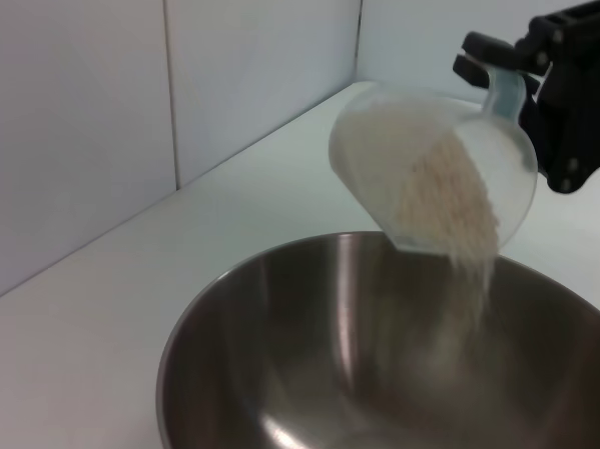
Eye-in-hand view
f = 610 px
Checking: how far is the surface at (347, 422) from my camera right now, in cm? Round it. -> 35 centimeters.
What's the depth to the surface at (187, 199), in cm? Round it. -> 57 centimeters.
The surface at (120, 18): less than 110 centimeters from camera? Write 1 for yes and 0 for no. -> 1
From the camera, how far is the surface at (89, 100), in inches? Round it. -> I'd estimate 18 inches.
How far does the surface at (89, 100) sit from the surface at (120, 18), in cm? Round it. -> My estimate is 7 centimeters.
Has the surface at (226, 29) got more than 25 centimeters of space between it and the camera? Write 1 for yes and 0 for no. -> 1
